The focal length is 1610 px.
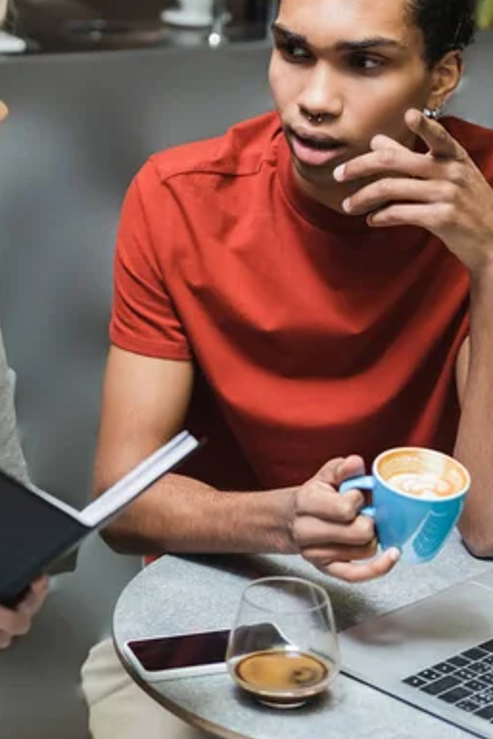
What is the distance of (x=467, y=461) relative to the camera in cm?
169

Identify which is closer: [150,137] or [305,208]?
[305,208]

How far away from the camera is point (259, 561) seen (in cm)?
158

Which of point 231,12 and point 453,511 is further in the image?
point 231,12

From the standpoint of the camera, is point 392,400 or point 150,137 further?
point 150,137

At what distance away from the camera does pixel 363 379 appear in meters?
1.79

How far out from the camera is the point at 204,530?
1568mm

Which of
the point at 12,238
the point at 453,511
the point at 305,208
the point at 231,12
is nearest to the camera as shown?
the point at 453,511

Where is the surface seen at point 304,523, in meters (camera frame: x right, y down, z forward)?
(0.05, 0.14, 1.43)

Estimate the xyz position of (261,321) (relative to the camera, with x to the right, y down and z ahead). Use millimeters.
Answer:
(17, -52, 1762)

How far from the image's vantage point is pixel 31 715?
2400 mm

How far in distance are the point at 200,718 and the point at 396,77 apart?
73 cm

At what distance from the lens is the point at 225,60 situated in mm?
2285

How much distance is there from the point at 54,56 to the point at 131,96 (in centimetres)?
12

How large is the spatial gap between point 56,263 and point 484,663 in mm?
1013

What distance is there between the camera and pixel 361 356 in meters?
1.79

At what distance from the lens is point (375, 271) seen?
5.82ft

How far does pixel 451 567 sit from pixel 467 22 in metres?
0.62

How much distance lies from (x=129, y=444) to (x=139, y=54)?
28.9 inches

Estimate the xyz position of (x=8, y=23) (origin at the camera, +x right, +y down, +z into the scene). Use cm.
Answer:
(-39, -56, 260)

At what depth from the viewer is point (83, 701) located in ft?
7.92

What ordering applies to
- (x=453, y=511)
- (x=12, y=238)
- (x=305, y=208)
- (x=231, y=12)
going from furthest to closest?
(x=231, y=12), (x=12, y=238), (x=305, y=208), (x=453, y=511)

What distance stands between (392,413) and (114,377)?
313mm
